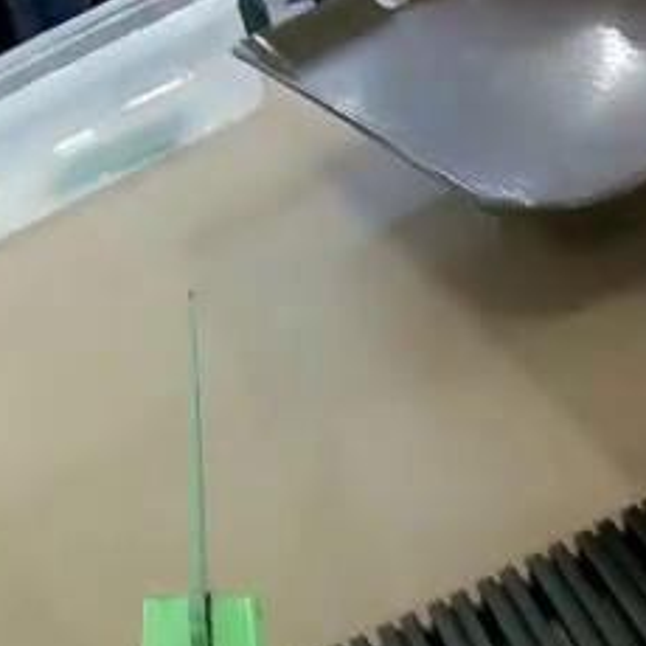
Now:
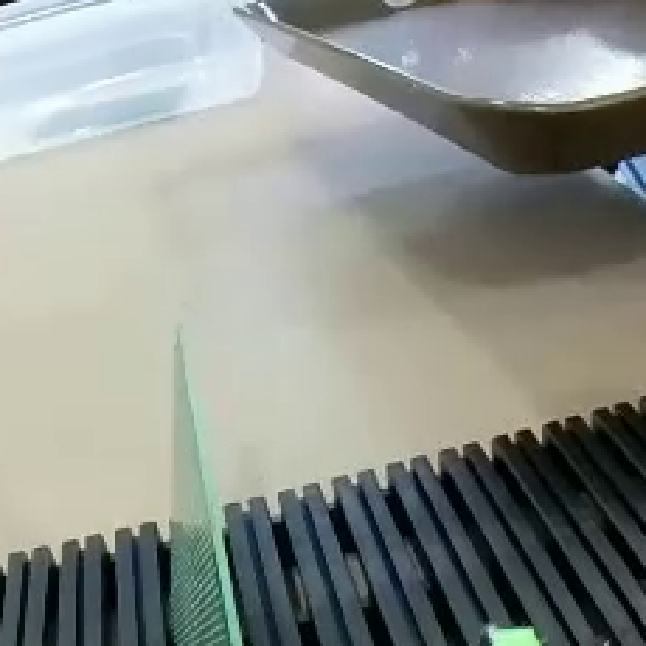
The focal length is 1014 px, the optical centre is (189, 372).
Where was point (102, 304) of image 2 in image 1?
[159, 399]
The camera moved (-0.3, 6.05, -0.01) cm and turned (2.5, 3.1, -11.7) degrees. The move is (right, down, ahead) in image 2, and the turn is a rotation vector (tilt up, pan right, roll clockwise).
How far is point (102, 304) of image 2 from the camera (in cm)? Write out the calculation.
Same point in image 1: (159, 399)
Lens distortion: small
Corrected for the turn = (159, 399) rotated by (-2.5, -3.1, 11.7) degrees = (95, 431)
Disparity in y = 431 - 304 = 127 px
Pixels from centre = 431 - 372 = 59 px
Depth = (focal length · move down - pixels from centre · move ahead) / disparity = (1014 · 6.05 - 59 · (-0.01)) / 127 = (6134.7 - (-0.59)) / 127 = 6135.29 / 127 = 48.3 cm
